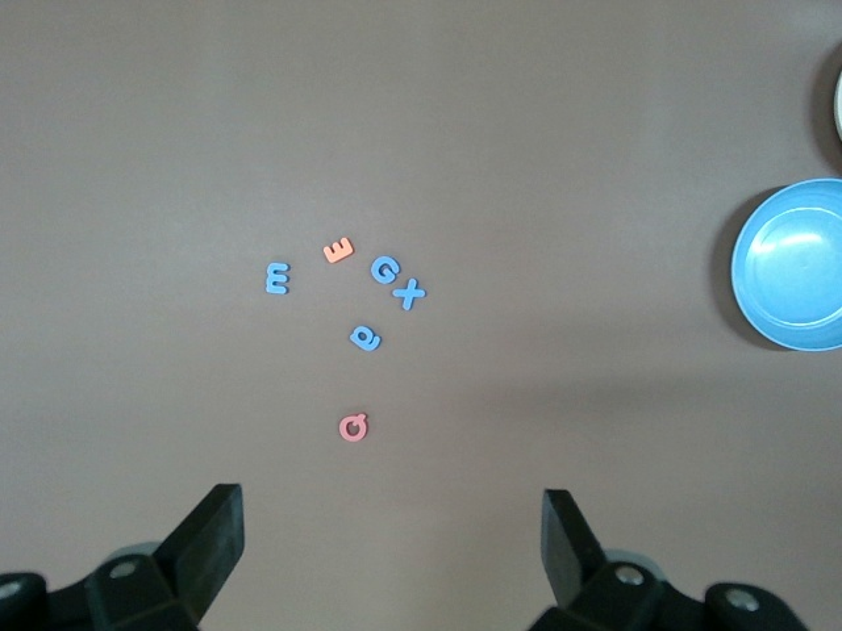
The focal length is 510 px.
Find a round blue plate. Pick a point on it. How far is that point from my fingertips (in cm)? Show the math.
Where the fingertips would meet: at (393, 513), depth ≈ 16.4 cm
Round blue plate: at (787, 250), depth ≈ 59.6 cm
Ahead = object depth - fingertip depth = 59.6 - 16.4 = 43.2 cm
Right of the fingertips ≈ 43.8 cm
Down from the fingertips ≈ -14.6 cm
Distance = √(ahead² + right² + down²) = √(43.2² + 43.8² + (-14.6)²) = 63.2 cm
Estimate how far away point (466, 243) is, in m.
0.611
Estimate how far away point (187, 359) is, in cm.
63.3
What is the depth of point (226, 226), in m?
0.617
